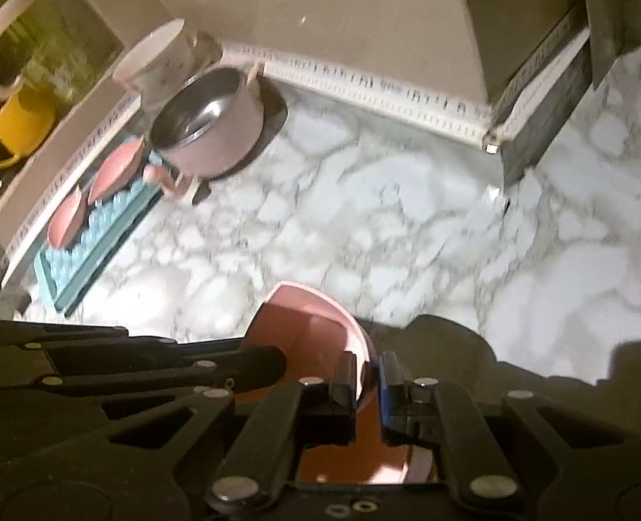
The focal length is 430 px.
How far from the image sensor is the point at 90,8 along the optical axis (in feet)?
1.564

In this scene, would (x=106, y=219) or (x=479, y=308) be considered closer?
(x=479, y=308)

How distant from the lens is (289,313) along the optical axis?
0.187 metres

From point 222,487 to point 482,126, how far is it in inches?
11.25

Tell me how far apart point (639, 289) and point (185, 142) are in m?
0.410

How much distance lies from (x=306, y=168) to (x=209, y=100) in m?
0.166

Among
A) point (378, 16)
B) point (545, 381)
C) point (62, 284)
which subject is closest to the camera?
point (545, 381)

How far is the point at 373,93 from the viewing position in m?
0.344

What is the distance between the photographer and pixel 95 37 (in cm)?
50.0

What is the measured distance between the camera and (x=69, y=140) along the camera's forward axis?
52.9 cm

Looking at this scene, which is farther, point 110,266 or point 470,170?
point 110,266

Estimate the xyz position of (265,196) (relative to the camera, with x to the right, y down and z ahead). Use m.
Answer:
(-0.055, -0.063, 0.427)

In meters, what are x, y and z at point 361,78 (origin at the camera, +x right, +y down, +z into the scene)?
(0.032, -0.156, 0.353)

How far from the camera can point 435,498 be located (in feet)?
0.181

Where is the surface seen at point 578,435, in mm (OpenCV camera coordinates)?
(48, 34, 68)

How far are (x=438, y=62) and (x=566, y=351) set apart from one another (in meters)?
0.208

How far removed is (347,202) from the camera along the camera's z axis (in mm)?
376

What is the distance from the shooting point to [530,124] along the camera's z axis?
281 millimetres

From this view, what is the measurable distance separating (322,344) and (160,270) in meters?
0.315

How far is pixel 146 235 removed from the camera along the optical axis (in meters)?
0.487

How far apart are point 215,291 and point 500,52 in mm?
307

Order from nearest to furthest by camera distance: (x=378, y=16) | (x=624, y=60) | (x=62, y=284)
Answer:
1. (x=378, y=16)
2. (x=624, y=60)
3. (x=62, y=284)

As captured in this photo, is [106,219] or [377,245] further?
[106,219]
